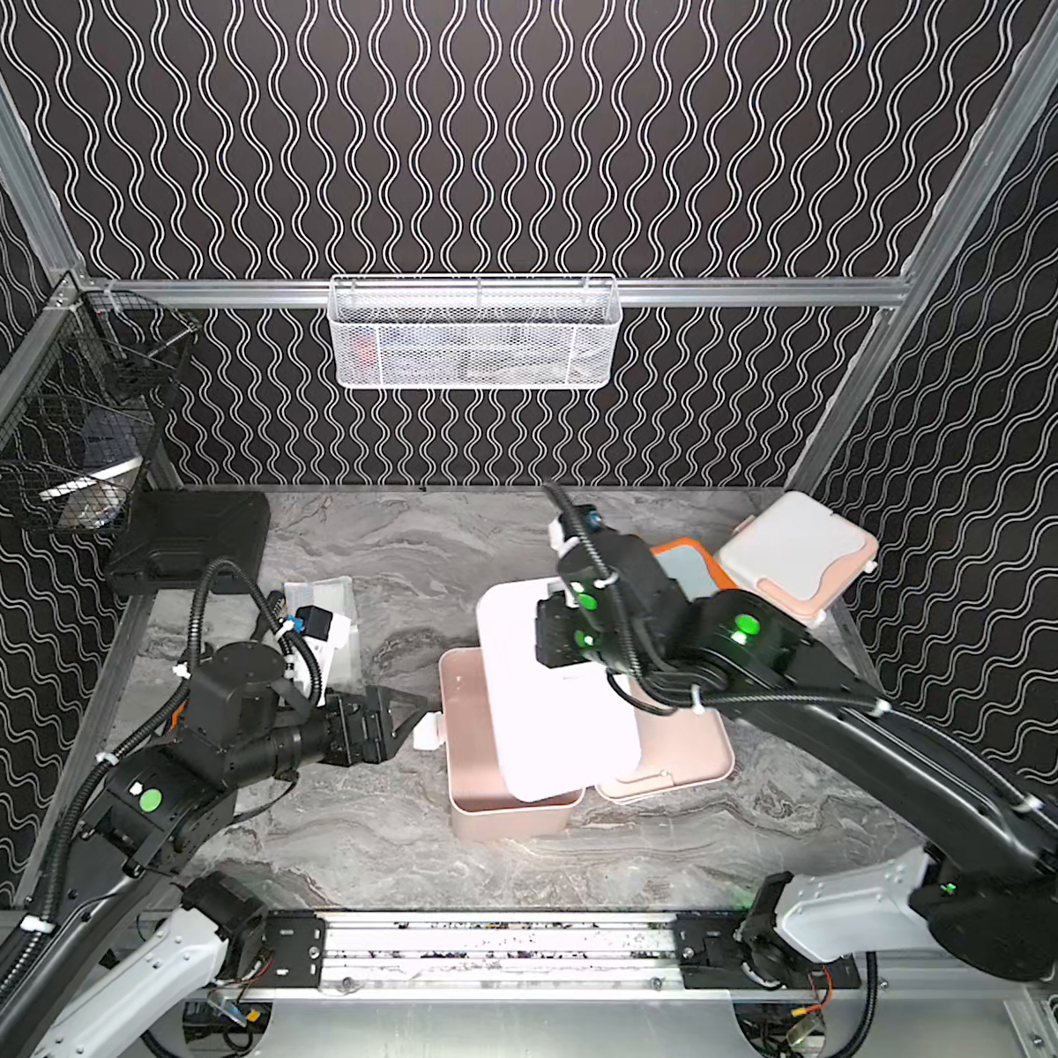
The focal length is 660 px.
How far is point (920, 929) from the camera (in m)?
0.489
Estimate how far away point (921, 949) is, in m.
0.515
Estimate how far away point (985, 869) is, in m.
0.414
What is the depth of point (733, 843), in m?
0.843
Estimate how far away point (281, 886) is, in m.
0.809
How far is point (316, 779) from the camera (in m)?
0.891
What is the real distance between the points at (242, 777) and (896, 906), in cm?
52.3
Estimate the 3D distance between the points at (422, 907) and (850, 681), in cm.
57.3
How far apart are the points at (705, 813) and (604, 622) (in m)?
0.509
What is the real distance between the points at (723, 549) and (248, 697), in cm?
72.2
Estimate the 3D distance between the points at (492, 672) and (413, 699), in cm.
9.6
